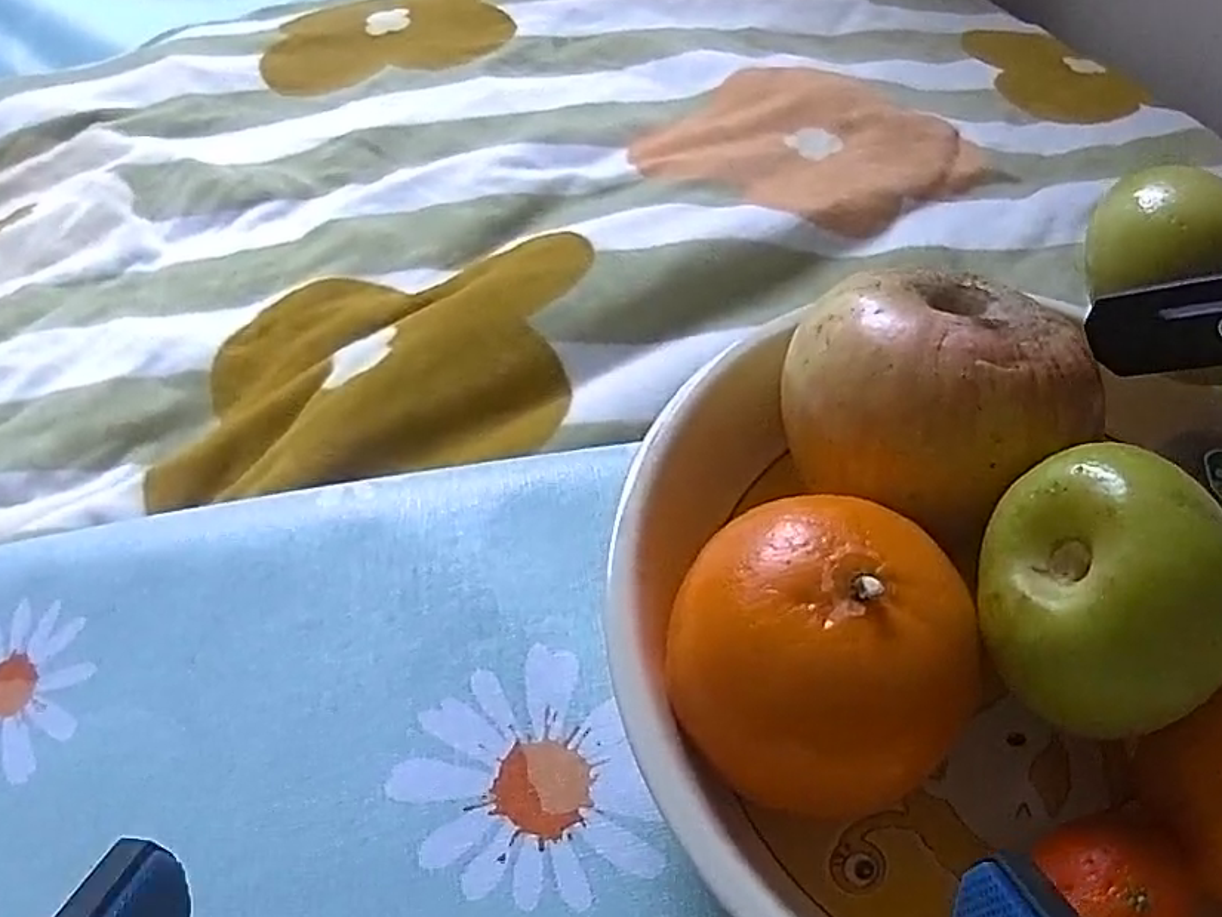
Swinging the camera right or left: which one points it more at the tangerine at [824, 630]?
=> right
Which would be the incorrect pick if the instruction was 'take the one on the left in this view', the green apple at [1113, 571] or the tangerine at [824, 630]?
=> the green apple
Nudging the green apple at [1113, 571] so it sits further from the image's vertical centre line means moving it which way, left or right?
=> right
